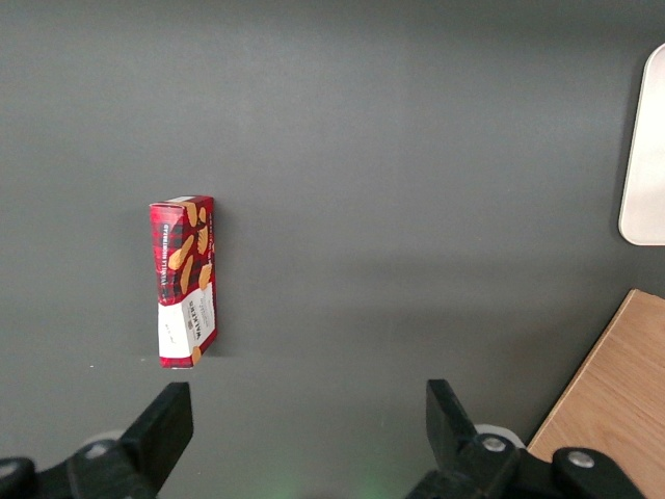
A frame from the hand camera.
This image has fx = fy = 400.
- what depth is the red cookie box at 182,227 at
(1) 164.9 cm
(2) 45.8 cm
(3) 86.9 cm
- (2) 45.8 cm
